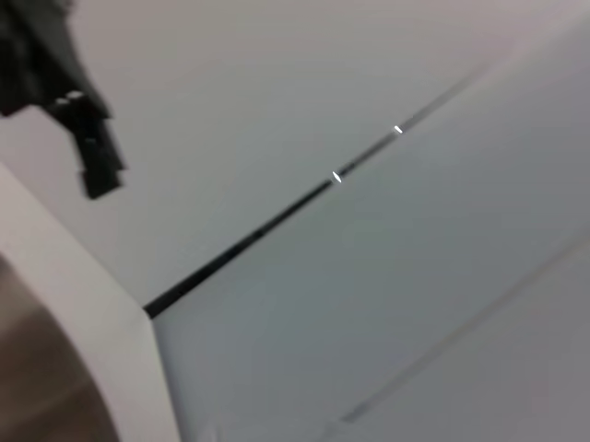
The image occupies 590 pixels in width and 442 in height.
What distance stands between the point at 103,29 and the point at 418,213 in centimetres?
47.2

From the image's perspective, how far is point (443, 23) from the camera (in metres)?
0.868

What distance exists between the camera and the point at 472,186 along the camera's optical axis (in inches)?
29.16

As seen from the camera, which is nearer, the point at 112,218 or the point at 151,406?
the point at 151,406

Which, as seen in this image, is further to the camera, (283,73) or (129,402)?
(283,73)

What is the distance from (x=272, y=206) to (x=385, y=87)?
0.260 metres

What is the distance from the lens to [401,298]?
0.657 metres

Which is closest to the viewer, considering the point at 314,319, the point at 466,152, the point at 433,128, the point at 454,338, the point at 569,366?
the point at 569,366

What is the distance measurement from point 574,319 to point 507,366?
0.249 feet

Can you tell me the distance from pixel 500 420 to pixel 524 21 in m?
0.679

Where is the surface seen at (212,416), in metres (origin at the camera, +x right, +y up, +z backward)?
(-0.107, -0.235, -0.677)

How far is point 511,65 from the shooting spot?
886 millimetres

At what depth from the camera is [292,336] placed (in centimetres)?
70.6

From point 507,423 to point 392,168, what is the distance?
0.455 meters

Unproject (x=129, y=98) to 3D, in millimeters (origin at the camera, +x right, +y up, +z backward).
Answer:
(-231, 167, -757)

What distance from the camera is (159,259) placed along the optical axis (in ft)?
2.849

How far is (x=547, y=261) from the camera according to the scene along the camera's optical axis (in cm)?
59.0

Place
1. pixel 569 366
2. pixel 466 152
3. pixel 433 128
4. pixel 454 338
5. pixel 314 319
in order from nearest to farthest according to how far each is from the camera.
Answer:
pixel 569 366
pixel 454 338
pixel 314 319
pixel 466 152
pixel 433 128

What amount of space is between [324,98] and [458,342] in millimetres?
435

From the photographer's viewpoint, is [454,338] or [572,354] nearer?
[572,354]

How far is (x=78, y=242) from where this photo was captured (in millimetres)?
794

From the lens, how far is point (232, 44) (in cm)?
77.3

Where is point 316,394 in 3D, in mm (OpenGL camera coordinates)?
(17, -191, -621)
